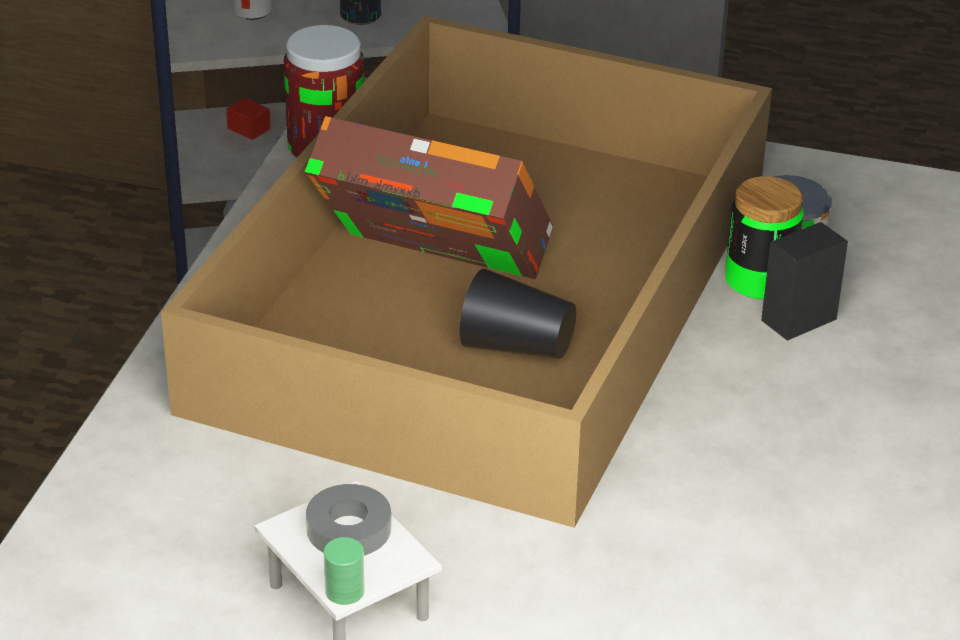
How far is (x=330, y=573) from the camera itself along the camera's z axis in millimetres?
1659

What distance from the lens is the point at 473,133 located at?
2364mm

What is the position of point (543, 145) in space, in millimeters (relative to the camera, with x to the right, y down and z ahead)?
(71, -194, 2346)

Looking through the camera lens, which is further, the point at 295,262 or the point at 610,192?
the point at 610,192

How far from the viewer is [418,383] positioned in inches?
71.70

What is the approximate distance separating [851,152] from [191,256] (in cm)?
128.0

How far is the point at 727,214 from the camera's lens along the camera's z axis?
2159 millimetres

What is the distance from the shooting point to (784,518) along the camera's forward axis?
1.861 meters

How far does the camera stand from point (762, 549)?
182.9 centimetres

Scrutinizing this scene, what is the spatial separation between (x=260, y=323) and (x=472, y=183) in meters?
0.258

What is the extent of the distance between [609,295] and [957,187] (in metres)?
0.444

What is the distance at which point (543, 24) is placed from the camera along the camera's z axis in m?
3.686

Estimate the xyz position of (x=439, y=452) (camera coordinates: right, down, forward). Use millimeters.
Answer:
(-36, 117, 1858)

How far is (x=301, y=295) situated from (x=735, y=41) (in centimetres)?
243.1

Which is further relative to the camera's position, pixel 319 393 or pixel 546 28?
pixel 546 28

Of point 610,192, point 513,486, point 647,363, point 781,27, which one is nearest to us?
point 513,486

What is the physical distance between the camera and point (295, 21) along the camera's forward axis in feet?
11.065
